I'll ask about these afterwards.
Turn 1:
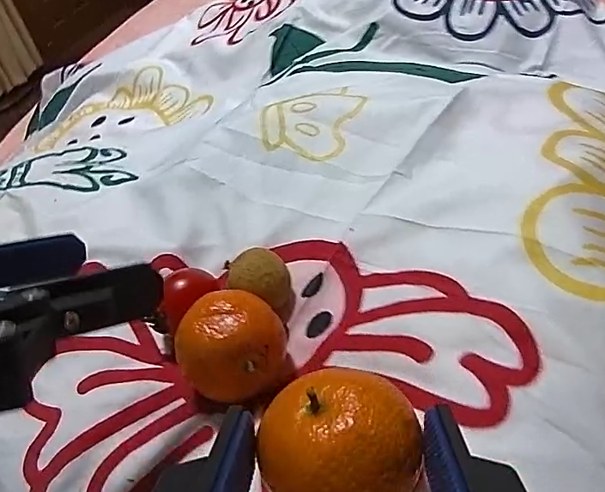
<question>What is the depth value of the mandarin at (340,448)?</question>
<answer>4.2 in</answer>
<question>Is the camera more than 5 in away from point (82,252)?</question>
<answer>yes</answer>
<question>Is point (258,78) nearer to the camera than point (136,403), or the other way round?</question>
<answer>point (136,403)</answer>
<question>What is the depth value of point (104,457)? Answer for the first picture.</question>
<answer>6.9 in</answer>
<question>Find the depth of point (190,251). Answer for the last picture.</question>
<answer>9.5 in</answer>
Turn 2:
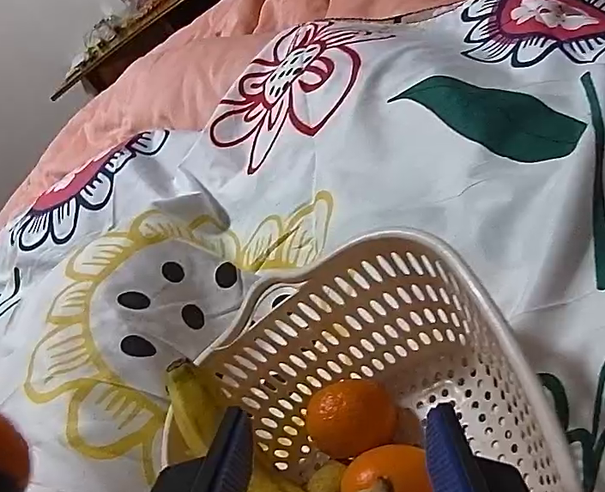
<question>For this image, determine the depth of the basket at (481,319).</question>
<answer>6.5 in</answer>
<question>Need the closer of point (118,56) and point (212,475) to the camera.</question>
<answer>point (212,475)</answer>
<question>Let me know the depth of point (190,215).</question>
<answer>16.6 in</answer>
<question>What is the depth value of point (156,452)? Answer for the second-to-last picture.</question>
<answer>7.0 in</answer>
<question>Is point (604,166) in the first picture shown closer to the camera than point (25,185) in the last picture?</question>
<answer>yes</answer>
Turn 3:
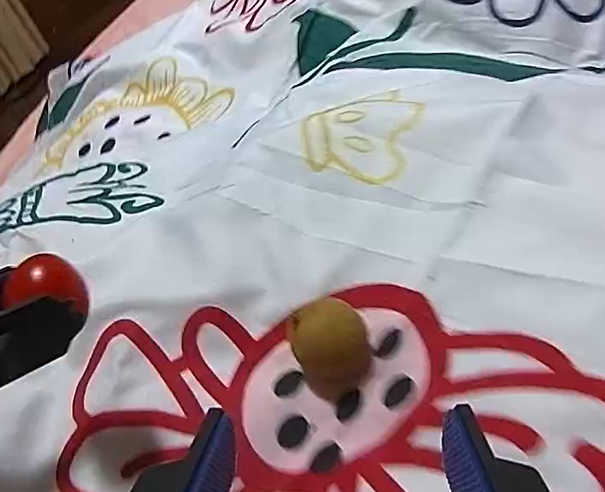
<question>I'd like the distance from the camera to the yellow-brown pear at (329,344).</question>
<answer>6.9 in</answer>
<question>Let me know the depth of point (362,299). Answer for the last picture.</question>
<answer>7.8 in</answer>
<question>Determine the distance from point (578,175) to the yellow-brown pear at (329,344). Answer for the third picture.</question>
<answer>4.6 in</answer>
